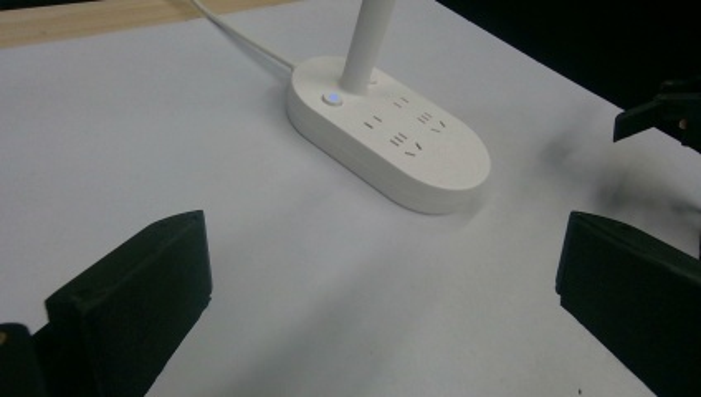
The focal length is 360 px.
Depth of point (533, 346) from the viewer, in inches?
8.7
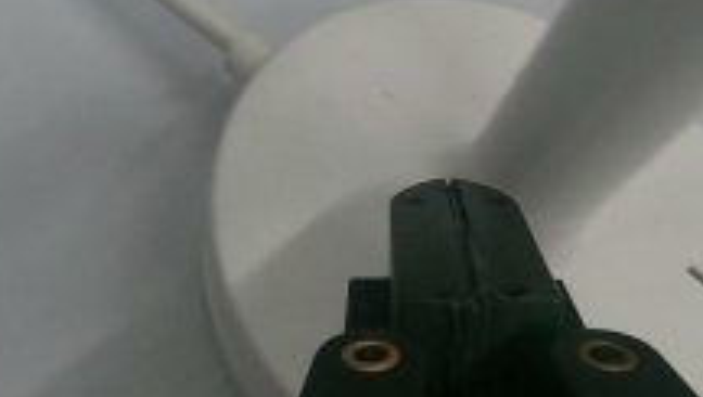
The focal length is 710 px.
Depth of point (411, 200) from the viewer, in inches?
4.1
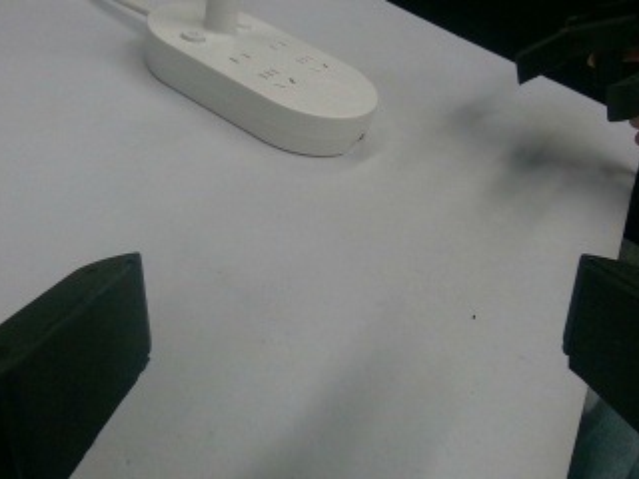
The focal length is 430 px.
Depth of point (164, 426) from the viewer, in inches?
5.8
